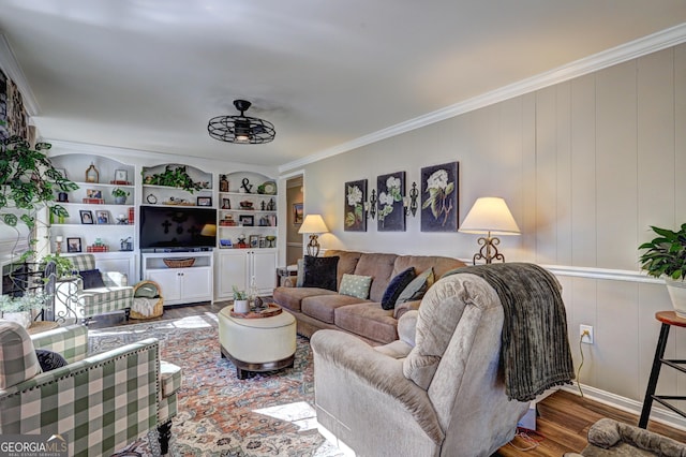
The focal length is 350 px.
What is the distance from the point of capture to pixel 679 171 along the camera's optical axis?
2.19 meters

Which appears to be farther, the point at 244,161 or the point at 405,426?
the point at 244,161

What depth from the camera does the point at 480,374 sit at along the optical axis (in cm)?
146

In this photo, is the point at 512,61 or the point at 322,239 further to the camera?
the point at 322,239

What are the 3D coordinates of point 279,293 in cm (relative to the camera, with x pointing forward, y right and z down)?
(435, -79, 80)

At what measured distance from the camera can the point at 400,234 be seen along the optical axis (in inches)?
164

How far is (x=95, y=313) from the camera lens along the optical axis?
169 inches

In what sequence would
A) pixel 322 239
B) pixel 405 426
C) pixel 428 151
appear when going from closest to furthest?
pixel 405 426 → pixel 428 151 → pixel 322 239

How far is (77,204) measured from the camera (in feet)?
16.9

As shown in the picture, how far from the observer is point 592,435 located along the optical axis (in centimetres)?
153

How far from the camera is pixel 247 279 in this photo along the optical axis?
645 cm

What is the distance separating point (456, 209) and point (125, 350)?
2.94 meters

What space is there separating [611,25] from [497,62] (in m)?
0.68

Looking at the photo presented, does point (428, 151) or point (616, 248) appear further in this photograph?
point (428, 151)

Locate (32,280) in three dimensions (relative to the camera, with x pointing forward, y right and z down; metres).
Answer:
(3.24, -2.86, 0.48)

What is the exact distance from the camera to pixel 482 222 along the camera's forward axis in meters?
2.69

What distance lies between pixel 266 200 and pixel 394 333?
4.85 m

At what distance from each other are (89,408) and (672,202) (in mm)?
3353

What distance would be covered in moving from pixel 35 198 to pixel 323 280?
2934 millimetres

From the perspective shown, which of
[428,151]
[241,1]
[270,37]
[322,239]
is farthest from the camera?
[322,239]

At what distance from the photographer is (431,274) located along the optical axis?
312cm

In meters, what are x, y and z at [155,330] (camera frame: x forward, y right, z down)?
(4.28, -2.28, 1.25)

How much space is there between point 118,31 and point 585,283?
3.62 meters
